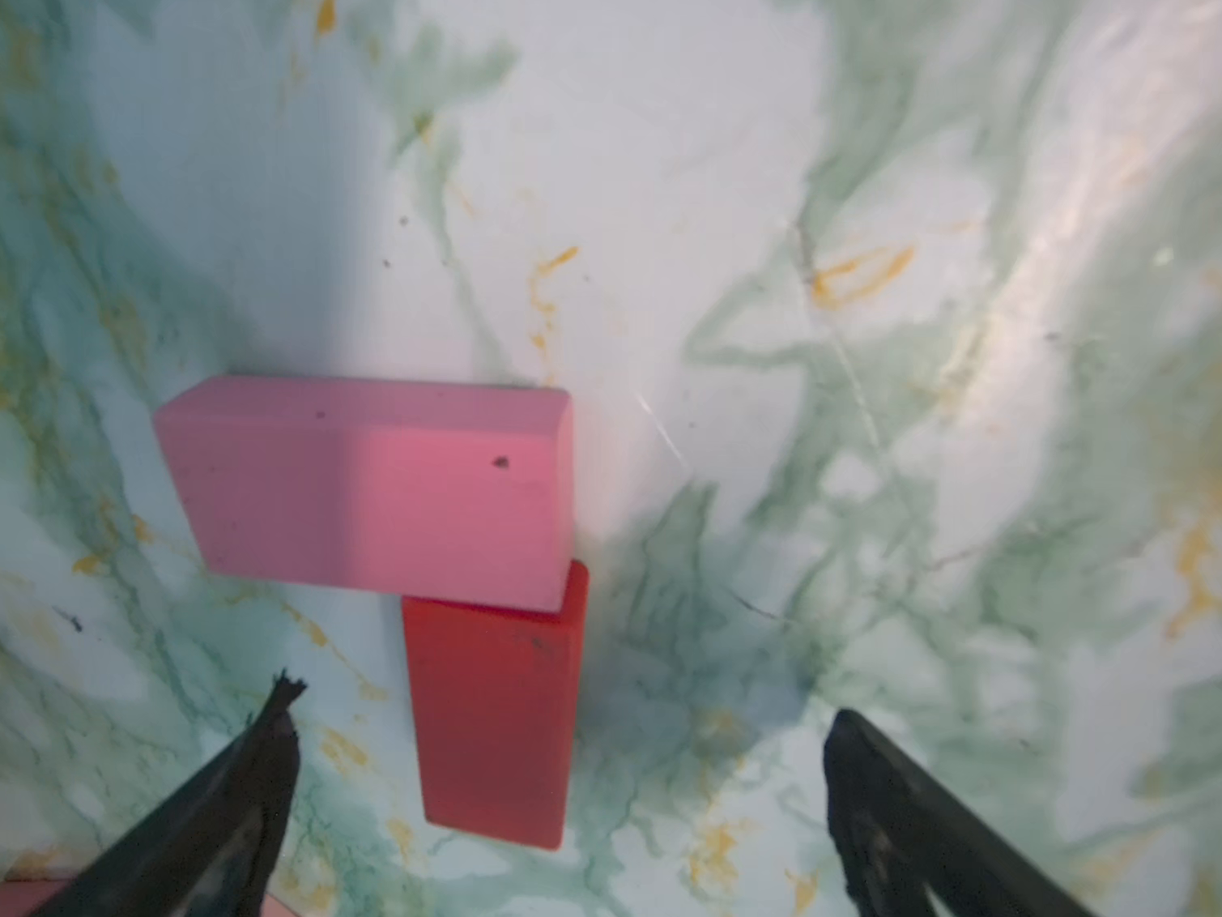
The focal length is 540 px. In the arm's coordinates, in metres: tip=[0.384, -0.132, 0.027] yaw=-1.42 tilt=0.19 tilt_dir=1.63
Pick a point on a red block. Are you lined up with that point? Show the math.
Red block: at (493, 714)
Where the gripper would land: (552, 733)
Error right in the picture: about -0.011 m
Error up in the picture: about 0.002 m
Picture right, in the arm's axes = (cos(yaw), sin(yaw)) = (cos(-1.42), sin(-1.42)) = (0.150, -0.989)
Picture up, in the arm's axes = (-sin(yaw), cos(yaw)) = (0.989, 0.150)
Move = error right * picture right + error up * picture up = -0.011 * (0.150, -0.989) + 0.002 * (0.989, 0.150) = (0.000, 0.011) m
Goal = tip + move = (0.384, -0.132) + (0.000, 0.011) = (0.384, -0.121) m
Length of the move = sqrt(0.000^2 + 0.011^2) = 0.011 m
Lined up (within 0.02 m)? 0.011 < 0.02, so yes
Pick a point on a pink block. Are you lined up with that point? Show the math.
Pink block: at (369, 487)
Where the gripper would land: (552, 733)
Error right in the picture: about -0.026 m
Error up in the picture: about 0.045 m
Picture right, in the arm's axes = (cos(yaw), sin(yaw)) = (cos(-1.42), sin(-1.42)) = (0.150, -0.989)
Picture up, in the arm's axes = (-sin(yaw), cos(yaw)) = (0.989, 0.150)
Move = error right * picture right + error up * picture up = -0.026 * (0.150, -0.989) + 0.045 * (0.989, 0.150) = (0.041, 0.032) m
Goal = tip + move = (0.384, -0.132) + (0.041, 0.032) = (0.425, -0.100) m
Length of the move = sqrt(0.041^2 + 0.032^2) = 0.052 m
Lined up (within 0.02 m)? 0.052 >= 0.02, so no
